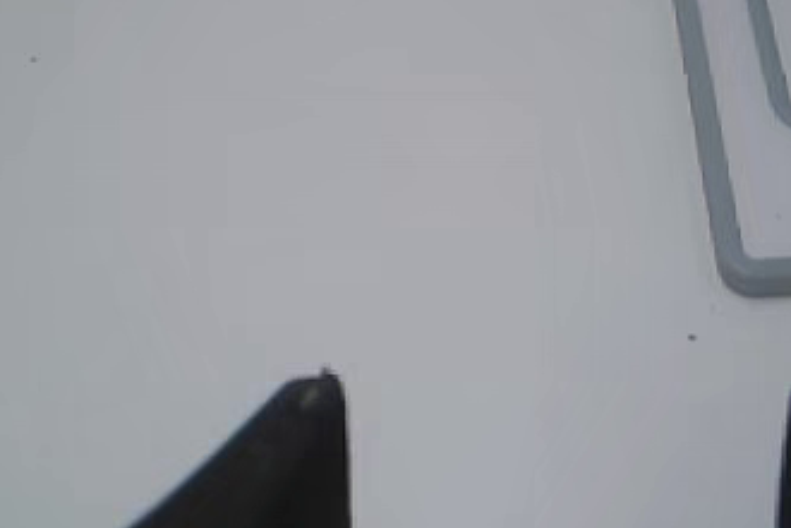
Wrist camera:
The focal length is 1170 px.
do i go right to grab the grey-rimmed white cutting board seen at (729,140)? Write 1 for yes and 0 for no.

1

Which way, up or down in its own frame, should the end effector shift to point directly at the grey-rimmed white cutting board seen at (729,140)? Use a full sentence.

To aim directly at the grey-rimmed white cutting board seen at (729,140), the end effector must shift, in its own frame, down.

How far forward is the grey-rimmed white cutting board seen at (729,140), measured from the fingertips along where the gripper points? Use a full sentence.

Projected onto the approach axis, the distance from the fingertips to the grey-rimmed white cutting board seen at (729,140) comes to 295 mm.

